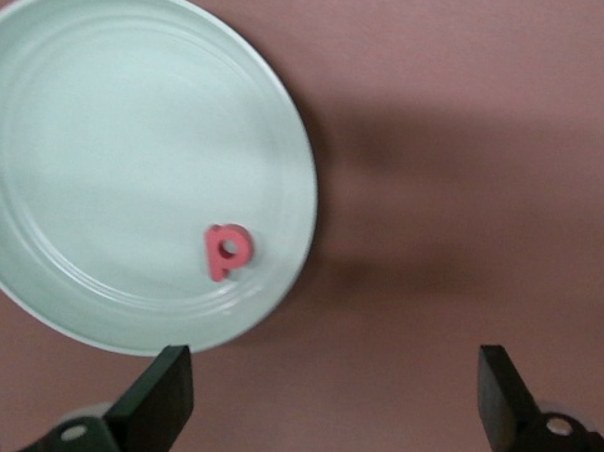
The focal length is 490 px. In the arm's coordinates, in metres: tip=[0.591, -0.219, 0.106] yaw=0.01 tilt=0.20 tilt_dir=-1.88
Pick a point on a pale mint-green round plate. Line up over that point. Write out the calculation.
Pale mint-green round plate: pixel (38, 115)
Spot straight below the gripper: (361, 225)
Offset right in the image ≈ -0.174 m
Offset up in the image ≈ 0.067 m
Image right, in the arm's axes = (cos(yaw), sin(yaw)) = (cos(0.01), sin(0.01)) = (1.000, 0.010)
Image up, in the arm's axes = (-sin(yaw), cos(yaw)) = (-0.010, 1.000)
Move = offset right · image right + offset up · image up = -0.174 · (1.000, 0.010) + 0.067 · (-0.010, 1.000) = (-0.175, 0.065) m
Target = tip + move = (0.591, -0.219) + (-0.175, 0.065) = (0.416, -0.154) m
Distance to move = √((-0.175)² + 0.065²) = 0.187 m
Lined up before the move (within 0.02 m)? 0.187 ≥ 0.02, so no
